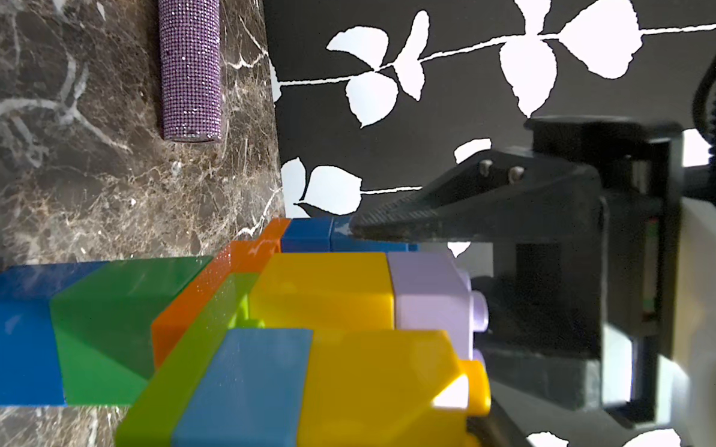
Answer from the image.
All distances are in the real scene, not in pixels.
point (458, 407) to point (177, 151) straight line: 10 inches
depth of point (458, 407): 3 inches
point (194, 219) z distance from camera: 11 inches
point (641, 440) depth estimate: 28 inches
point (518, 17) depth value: 23 inches
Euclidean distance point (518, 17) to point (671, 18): 8 inches
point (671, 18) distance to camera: 23 inches
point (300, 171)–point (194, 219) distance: 14 inches
